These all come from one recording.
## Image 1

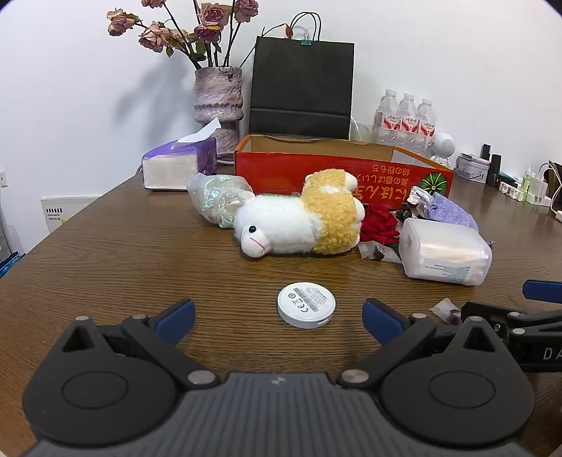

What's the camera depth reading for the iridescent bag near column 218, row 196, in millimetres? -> 263
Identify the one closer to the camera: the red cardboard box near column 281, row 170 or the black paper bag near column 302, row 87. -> red cardboard box
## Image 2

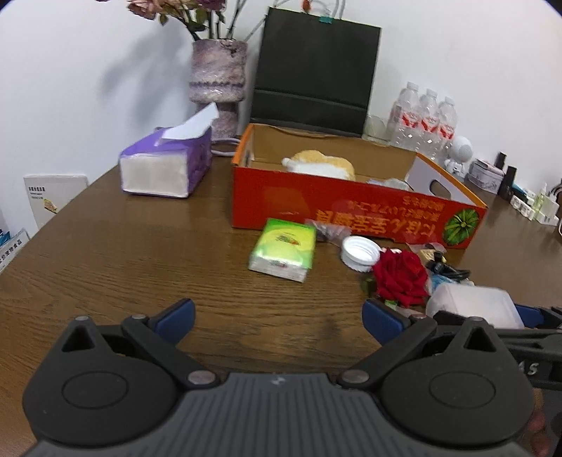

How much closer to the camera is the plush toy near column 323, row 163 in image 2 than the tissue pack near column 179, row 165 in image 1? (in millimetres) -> 54
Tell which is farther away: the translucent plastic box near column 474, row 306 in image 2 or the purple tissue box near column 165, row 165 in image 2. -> purple tissue box
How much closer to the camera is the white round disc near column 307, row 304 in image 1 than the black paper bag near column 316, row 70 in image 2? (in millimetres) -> 301
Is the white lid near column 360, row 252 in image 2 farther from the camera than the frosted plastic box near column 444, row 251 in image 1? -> Yes.
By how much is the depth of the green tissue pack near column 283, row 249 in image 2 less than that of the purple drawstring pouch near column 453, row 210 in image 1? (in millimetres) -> 67
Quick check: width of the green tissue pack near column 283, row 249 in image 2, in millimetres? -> 52
